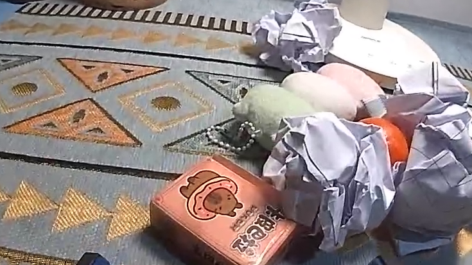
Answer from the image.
Is a right pan the correct fix for the small orange near <398, 145> being off-centre? yes
Could the gripper sweep through the whole left half of the photo and hit the small orange near <398, 145>? no
